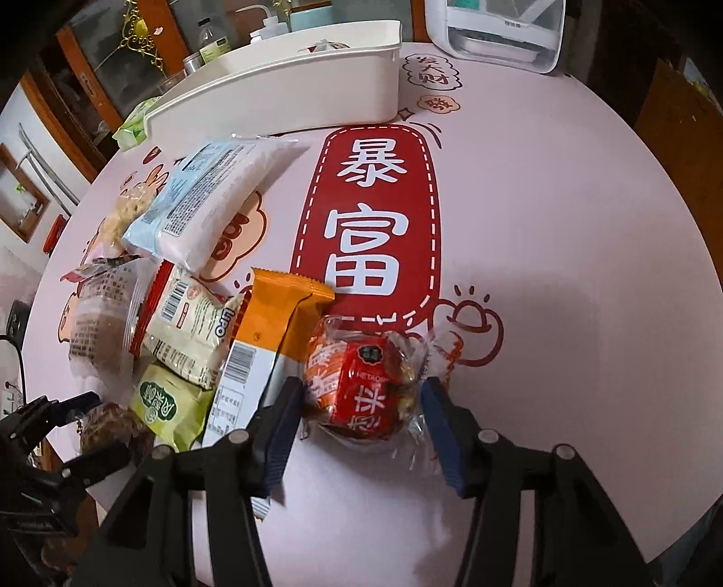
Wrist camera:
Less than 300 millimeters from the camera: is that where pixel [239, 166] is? Yes.
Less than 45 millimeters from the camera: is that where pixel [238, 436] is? No.
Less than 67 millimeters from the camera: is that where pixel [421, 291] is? No.
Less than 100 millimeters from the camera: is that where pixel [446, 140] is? No.
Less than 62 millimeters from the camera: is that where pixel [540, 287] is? No.
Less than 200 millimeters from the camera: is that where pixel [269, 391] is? Yes.
